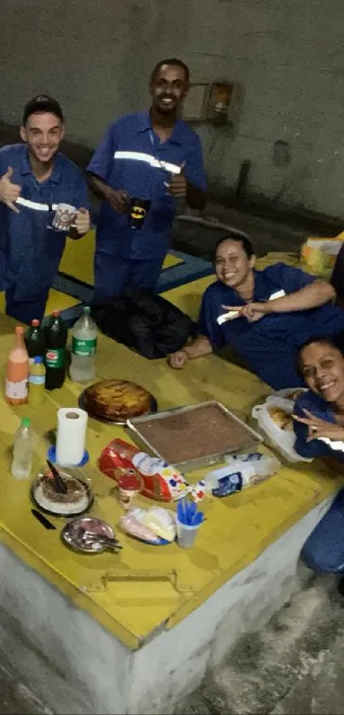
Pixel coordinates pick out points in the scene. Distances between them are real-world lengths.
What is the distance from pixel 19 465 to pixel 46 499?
16 centimetres

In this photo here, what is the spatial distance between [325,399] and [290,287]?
687mm

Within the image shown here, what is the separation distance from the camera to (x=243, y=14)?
5.76 m

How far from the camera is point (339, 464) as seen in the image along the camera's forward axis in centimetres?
215

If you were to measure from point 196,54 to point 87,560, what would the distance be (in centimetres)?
555

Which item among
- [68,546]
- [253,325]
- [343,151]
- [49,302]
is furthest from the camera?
[343,151]

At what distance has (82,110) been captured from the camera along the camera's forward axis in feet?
23.5

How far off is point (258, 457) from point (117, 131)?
1.87m

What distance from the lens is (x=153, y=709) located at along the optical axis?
5.39ft

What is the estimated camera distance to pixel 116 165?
3240 millimetres

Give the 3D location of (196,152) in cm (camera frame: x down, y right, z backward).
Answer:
(-102, 12, -336)

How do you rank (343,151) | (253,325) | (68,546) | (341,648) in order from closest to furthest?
1. (68,546)
2. (341,648)
3. (253,325)
4. (343,151)

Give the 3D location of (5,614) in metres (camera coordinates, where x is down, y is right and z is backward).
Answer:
(0.68, -0.44, -1.81)

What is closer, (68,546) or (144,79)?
(68,546)

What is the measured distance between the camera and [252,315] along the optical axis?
2607 mm

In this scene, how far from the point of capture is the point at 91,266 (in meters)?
4.12

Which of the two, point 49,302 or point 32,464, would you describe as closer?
point 32,464

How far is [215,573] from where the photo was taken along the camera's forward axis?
1654 millimetres

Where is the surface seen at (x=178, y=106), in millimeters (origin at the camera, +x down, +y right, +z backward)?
(-1197, 32, -3227)

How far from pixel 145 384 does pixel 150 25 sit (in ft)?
16.5

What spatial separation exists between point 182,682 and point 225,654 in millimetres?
201

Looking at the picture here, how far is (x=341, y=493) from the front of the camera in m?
2.19
